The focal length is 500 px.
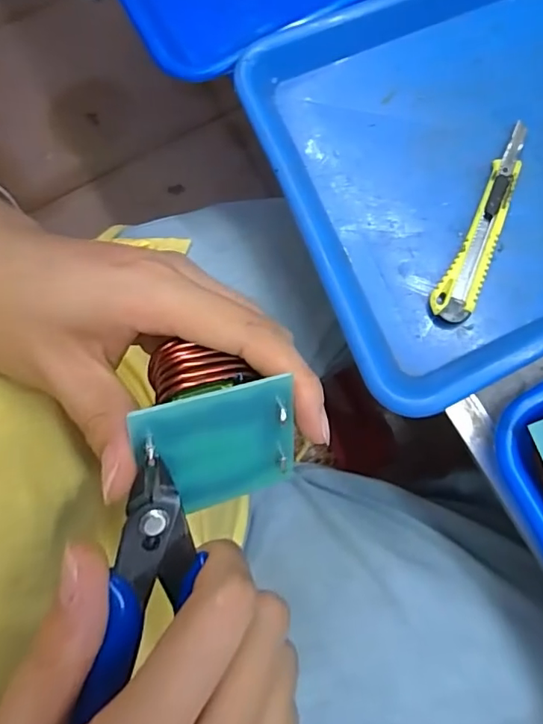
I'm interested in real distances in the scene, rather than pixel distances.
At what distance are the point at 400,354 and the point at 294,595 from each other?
196mm

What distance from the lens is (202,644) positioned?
15.1 centimetres

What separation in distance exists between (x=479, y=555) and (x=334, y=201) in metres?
0.271

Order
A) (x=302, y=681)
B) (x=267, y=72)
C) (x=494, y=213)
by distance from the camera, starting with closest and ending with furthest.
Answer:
1. (x=494, y=213)
2. (x=267, y=72)
3. (x=302, y=681)

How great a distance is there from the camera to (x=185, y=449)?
0.166m

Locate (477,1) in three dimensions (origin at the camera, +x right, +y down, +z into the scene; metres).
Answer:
(0.143, -0.254, 0.284)

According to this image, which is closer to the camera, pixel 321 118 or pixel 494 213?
pixel 494 213

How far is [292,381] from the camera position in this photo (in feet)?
0.532

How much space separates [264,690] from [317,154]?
0.869 feet

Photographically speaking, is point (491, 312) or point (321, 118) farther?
point (321, 118)

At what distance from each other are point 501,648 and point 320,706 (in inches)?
4.81

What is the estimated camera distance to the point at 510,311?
0.276 meters

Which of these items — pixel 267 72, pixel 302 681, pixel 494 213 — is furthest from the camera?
pixel 302 681

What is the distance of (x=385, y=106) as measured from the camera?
0.986 feet

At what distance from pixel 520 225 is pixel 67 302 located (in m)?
0.250

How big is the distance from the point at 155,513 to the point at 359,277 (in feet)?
0.602

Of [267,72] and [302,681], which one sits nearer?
[267,72]

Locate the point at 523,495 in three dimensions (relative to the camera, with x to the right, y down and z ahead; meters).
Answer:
(0.129, 0.063, 0.247)

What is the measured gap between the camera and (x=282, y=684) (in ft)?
0.583

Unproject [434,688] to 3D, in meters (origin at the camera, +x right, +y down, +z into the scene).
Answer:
(0.110, 0.196, 0.349)

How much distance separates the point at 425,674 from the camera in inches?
13.84

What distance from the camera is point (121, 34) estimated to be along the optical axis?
1257 mm

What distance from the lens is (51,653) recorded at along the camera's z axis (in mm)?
155
